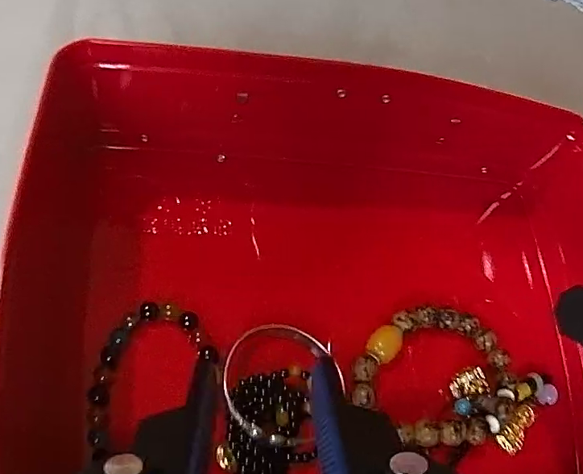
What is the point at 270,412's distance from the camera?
0.566 ft

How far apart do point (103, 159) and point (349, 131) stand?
0.361 feet

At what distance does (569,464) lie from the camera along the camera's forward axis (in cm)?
20.3

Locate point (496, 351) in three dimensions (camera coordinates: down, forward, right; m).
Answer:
(0.053, 0.213, 0.096)

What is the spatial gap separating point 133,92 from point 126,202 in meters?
0.050

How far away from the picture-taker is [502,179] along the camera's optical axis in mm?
259

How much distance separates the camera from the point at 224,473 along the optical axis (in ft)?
0.540

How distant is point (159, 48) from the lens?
16.7 centimetres

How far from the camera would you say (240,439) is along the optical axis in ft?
0.538

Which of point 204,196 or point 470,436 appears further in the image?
point 204,196

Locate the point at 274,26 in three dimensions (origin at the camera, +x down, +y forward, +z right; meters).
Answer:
(-0.129, 0.283, -0.009)

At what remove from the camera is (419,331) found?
215mm

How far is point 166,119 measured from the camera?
0.199 meters

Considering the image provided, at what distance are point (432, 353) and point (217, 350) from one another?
0.316ft

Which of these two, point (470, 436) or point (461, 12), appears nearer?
point (470, 436)

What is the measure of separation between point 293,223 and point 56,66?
122 millimetres

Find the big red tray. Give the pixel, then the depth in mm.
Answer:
(39, 213), 141 mm

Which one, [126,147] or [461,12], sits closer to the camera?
[126,147]
